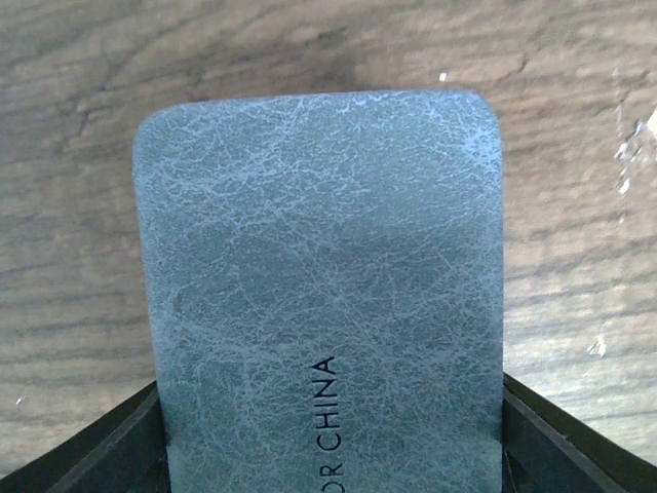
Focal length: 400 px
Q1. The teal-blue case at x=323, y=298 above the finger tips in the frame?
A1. Yes

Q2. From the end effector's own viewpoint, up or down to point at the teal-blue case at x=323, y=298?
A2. Up

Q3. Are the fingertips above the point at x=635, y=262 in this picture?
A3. No

